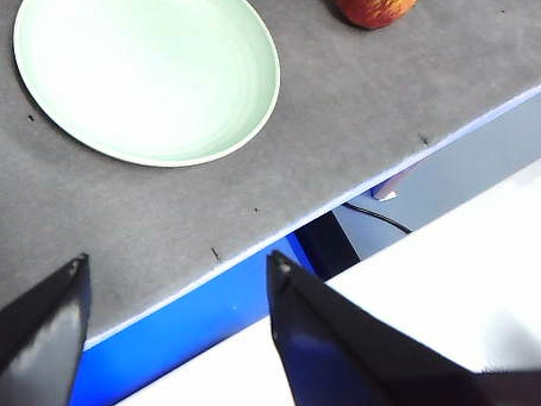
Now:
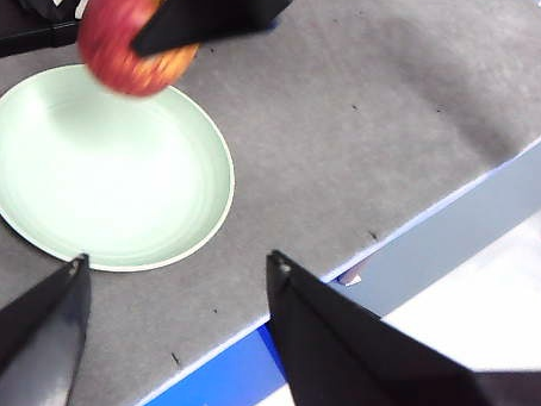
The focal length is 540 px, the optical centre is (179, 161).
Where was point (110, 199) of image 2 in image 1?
[149, 95]
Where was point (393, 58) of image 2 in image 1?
out of view
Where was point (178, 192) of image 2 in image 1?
[220, 89]
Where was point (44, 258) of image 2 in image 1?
[84, 151]
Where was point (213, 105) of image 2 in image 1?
out of view
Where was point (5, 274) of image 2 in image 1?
[44, 165]
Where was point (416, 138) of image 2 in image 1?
[477, 40]
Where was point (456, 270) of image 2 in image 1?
[510, 179]
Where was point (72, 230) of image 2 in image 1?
[110, 125]
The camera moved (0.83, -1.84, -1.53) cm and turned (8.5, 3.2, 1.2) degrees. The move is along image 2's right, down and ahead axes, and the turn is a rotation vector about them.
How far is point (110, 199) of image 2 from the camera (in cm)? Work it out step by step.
In image 1: (149, 95)
Lens distortion: small
Without the rotation = (149, 95) rotated by (-8.5, -3.2, -1.2) degrees = (118, 176)
Parallax in y = 176 - 199 = -23 px
Pixels from centre = 176 - 161 = 15 px
Depth = (focal length * move down - pixels from centre * move ahead) / parallax = (540 * (-1.84) - 15 * (-1.53)) / (-23) = (-993.6 - (-22.95)) / (-23) = -970.65 / (-23) = 42.2 cm
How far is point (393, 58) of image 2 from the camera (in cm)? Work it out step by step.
In image 1: out of view, so can't triangulate
Depth by eye ~ 64.9 cm
